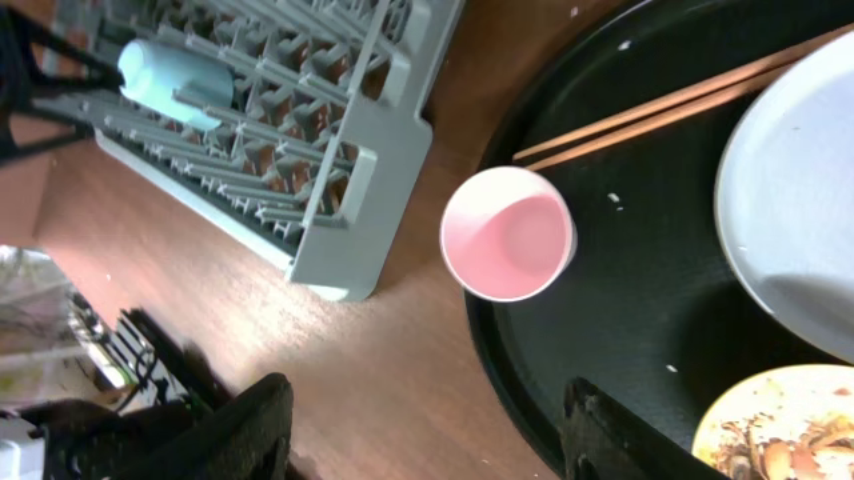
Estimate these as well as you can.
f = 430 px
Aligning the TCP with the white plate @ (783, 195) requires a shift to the right.
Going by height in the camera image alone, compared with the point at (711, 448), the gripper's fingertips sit higher.
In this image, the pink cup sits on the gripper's right.
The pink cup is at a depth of 284 mm.
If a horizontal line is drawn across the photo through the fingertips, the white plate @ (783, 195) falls above it.
